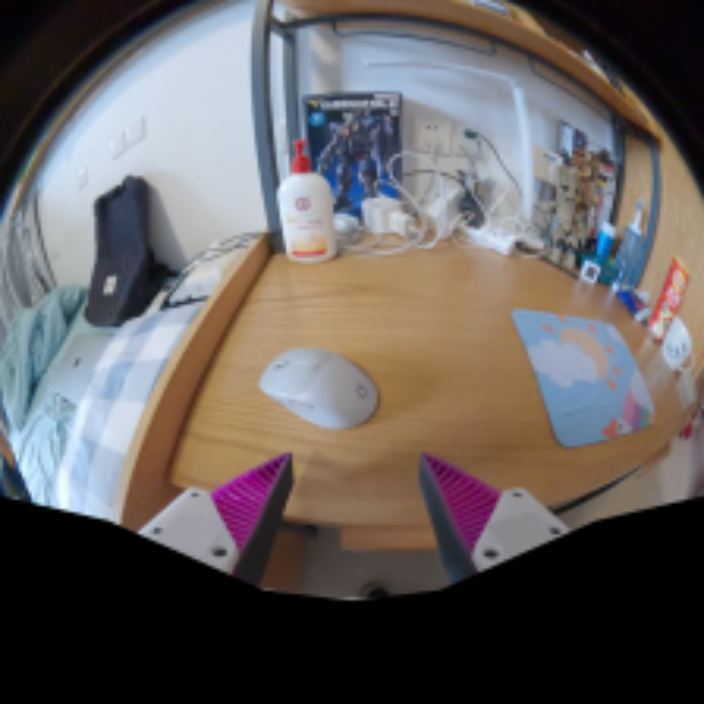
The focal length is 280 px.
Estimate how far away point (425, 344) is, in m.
0.303
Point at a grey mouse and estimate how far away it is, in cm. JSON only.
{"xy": [319, 388], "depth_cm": 22.7}
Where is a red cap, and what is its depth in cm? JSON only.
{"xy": [300, 165], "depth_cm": 31.6}
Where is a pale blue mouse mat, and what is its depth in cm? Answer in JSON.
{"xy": [586, 372], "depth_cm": 25.6}
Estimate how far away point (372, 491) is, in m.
0.196
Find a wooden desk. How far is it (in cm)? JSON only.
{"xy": [425, 331], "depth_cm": 31.6}
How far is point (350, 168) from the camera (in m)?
0.464
